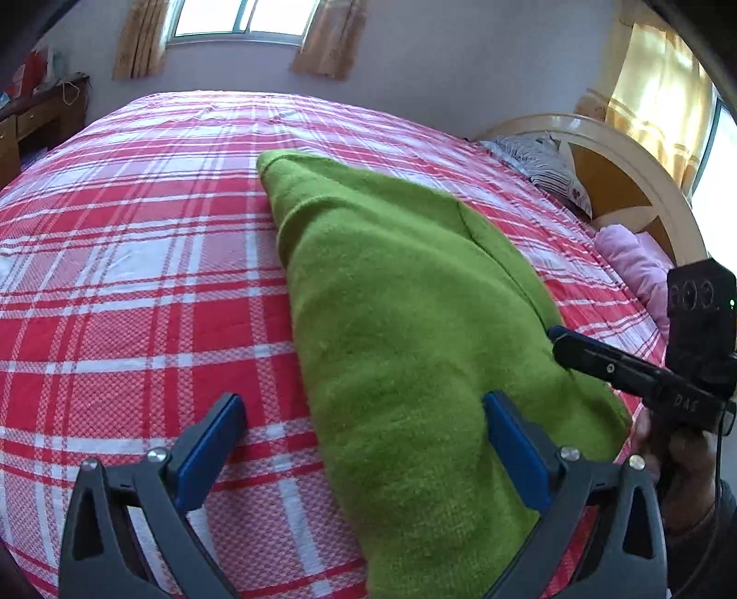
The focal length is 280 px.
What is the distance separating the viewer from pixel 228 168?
248 mm

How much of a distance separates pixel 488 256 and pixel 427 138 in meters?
0.804

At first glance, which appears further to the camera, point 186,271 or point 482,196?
point 482,196

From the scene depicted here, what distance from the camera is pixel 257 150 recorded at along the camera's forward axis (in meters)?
0.300

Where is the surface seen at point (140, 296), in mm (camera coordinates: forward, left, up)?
(125, 126, 10)

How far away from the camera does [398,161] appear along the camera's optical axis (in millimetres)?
424

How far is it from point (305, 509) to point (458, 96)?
8.343 ft

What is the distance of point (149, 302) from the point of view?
0.125m

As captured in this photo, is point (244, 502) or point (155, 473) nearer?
point (155, 473)

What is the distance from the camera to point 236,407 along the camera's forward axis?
0.098 m

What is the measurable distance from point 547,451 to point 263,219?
0.743 ft

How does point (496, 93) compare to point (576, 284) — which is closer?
point (576, 284)

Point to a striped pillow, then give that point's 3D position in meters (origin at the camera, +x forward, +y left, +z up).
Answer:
[543,166], at (0.897, -0.781, 0.629)

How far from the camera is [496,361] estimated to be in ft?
0.396

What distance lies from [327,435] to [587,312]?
37.1cm

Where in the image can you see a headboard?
(621, 184)

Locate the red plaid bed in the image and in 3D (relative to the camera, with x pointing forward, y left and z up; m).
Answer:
(138,276), at (0.132, 0.136, 0.023)

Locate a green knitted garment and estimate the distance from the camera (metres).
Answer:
(400, 323), 0.108 metres

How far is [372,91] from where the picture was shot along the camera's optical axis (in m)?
1.547

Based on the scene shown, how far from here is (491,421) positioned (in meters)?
0.097

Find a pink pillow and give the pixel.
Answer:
(640, 271)

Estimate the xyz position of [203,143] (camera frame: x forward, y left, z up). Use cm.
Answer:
(29.0, 21.6, 23.4)
